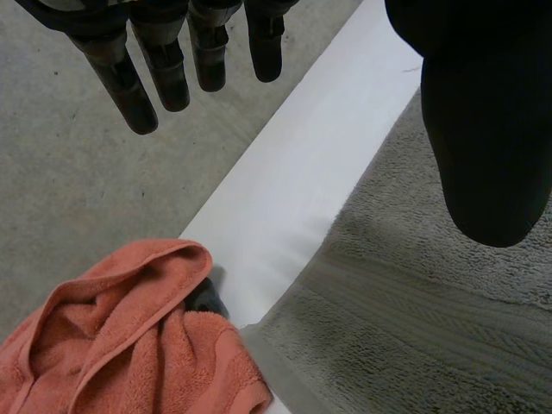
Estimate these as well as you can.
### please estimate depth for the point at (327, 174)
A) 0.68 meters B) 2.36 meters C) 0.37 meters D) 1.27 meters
C) 0.37 meters

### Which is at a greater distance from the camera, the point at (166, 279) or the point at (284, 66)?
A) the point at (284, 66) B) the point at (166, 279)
A) the point at (284, 66)

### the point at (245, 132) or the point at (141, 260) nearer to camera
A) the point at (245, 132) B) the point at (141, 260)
B) the point at (141, 260)

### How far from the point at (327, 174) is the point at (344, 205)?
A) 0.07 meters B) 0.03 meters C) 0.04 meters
A) 0.07 meters

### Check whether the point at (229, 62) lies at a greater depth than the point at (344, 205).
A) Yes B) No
A) Yes

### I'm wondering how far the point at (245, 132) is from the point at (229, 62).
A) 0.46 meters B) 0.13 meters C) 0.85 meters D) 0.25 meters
B) 0.13 meters

